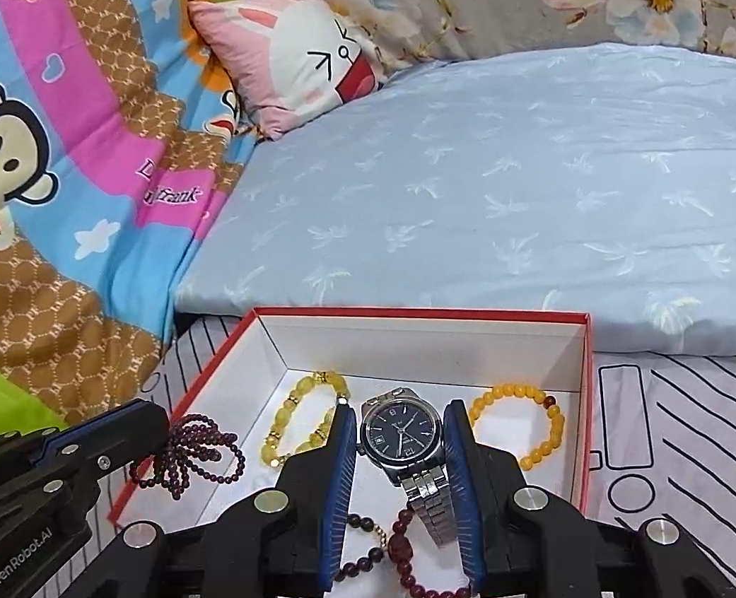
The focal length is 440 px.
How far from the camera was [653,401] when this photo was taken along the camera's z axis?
0.222 meters

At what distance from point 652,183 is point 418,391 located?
30.3 cm

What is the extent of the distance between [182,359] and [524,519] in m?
0.392

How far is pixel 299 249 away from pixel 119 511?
285mm

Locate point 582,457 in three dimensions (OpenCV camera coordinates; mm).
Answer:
(88, 66, 158)

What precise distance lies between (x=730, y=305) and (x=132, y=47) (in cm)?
82.8

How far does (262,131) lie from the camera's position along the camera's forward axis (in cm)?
80.1

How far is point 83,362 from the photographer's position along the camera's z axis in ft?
1.335

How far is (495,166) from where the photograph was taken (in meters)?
0.452

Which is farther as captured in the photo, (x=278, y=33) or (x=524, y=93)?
(x=278, y=33)

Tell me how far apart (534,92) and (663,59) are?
322 millimetres

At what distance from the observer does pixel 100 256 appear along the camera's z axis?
1.448 ft

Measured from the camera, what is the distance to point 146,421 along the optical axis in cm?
15.4

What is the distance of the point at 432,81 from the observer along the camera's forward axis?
0.820 m

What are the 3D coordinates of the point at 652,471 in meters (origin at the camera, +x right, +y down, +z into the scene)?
(0.154, 0.094, 0.189)

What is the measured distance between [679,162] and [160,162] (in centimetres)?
67.3

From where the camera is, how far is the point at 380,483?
0.801 feet

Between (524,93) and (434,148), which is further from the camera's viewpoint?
(524,93)

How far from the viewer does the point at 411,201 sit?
0.433 meters

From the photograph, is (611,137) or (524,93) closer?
(611,137)

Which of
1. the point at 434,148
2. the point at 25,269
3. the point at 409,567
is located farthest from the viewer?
the point at 434,148

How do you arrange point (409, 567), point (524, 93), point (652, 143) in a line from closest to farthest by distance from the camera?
point (409, 567), point (652, 143), point (524, 93)

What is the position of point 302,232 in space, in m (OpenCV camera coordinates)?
(-0.067, -0.067, 0.442)
